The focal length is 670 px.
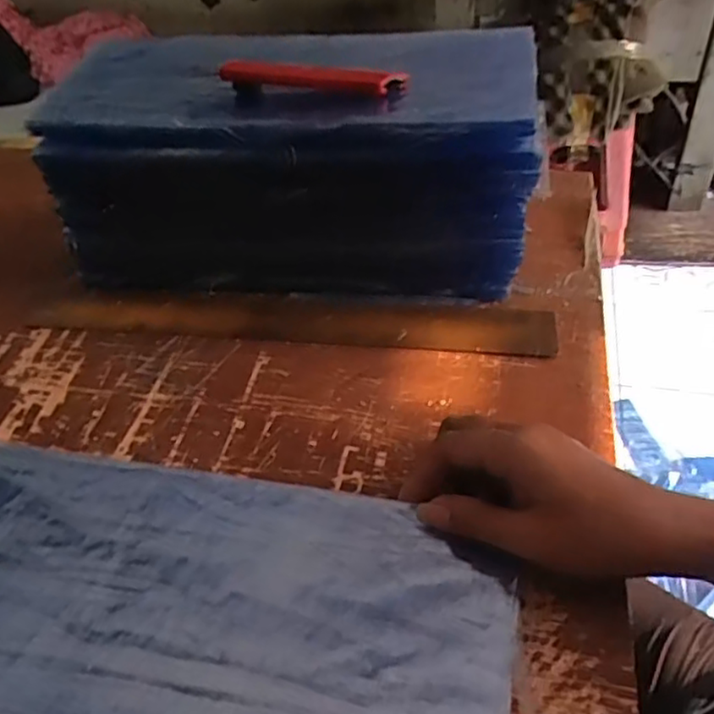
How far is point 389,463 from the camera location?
1.466 ft

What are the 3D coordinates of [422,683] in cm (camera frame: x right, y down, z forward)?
(3.3, 16.5, 33.9)

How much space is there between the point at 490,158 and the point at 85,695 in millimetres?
398

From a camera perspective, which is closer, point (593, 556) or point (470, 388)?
point (593, 556)

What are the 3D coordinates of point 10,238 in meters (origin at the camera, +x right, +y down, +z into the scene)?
(-0.358, -0.123, 0.692)

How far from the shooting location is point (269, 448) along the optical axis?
462mm

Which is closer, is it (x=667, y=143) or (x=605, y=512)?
(x=605, y=512)

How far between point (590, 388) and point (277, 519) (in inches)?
9.54

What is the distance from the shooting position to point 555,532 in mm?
350

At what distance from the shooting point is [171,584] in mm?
383

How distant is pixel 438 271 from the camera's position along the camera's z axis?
0.534m

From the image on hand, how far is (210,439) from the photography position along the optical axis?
0.469 m

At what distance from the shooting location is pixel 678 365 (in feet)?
5.442

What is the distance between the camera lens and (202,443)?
467mm

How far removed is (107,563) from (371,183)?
1.000ft

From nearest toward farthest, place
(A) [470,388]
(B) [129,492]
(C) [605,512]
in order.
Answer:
1. (C) [605,512]
2. (B) [129,492]
3. (A) [470,388]

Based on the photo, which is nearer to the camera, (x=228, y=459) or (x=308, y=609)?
(x=308, y=609)

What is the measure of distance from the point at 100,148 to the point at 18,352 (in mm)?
182

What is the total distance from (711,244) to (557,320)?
5.625 feet

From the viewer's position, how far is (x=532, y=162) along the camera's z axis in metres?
0.459

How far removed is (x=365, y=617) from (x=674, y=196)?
6.482 feet

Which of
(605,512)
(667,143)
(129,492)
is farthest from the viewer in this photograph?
(667,143)

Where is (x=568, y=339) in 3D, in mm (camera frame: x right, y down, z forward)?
(163, -13, 516)
